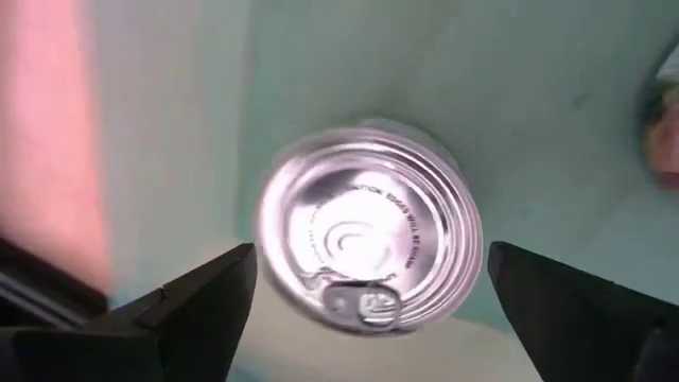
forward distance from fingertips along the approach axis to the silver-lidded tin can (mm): 14
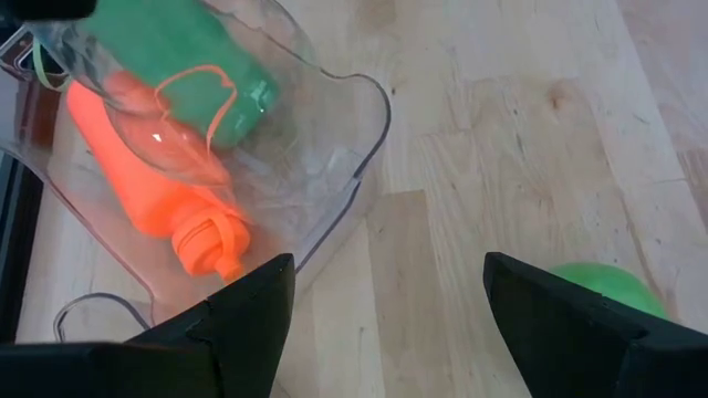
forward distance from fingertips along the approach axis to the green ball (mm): 68
